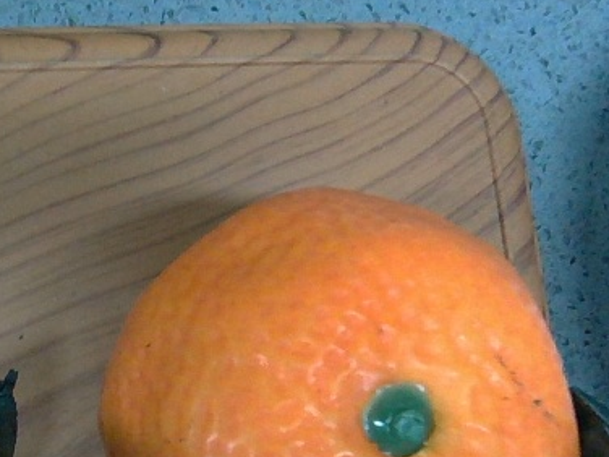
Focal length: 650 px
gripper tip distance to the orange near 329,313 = 0.03 m.
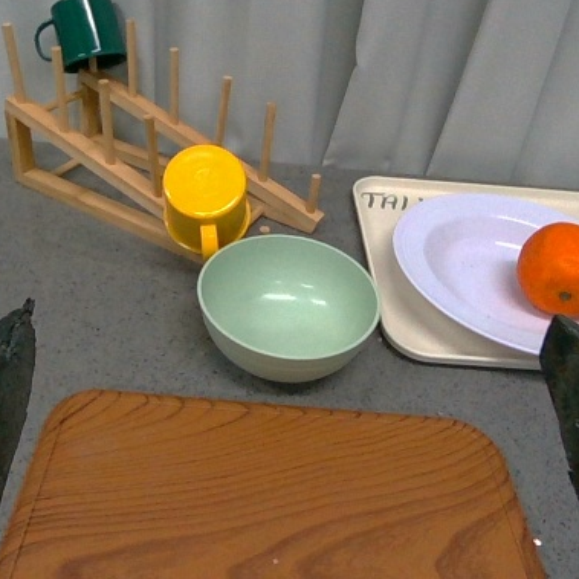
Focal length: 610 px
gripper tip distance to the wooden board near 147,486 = 0.31 m.
